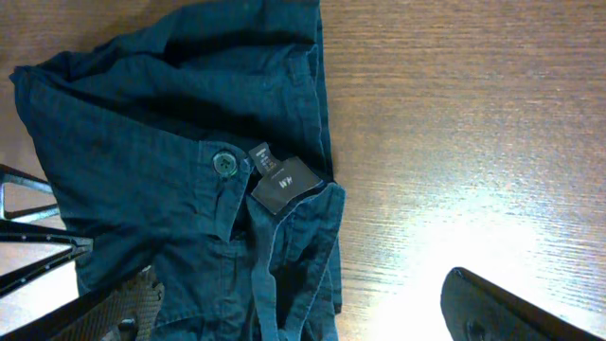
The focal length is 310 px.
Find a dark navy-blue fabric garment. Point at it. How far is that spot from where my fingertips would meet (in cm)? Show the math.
Where the fingertips would meet: pixel (299, 282), depth ≈ 9.5 cm
Dark navy-blue fabric garment: pixel (201, 86), depth ≈ 23.7 cm
Ahead = object depth − fingertip depth = 23.7 − 9.5 = 14.2 cm
Right of the fingertips ≈ -7.6 cm
Down from the fingertips ≈ -9.9 cm
Total distance = √(ahead² + right² + down²) = √(14.2² + (-7.6)² + (-9.9)²) = 18.9 cm
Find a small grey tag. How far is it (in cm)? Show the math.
Position in the image: (291, 180)
Opposite edges: (260, 203), (307, 168)
Apparent span = √((307 − 260)² + (203 − 168)²) = 59 px
Physical span ≈ 4.1 cm
Distance from the camera = focal length × physical span / apparent span = 310 × 4.1 / 59 = 21.5 cm
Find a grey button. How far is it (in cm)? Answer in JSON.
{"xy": [223, 159], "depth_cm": 21.7}
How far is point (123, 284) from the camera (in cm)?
7.7
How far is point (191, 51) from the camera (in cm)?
23.7
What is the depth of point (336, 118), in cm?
23.6
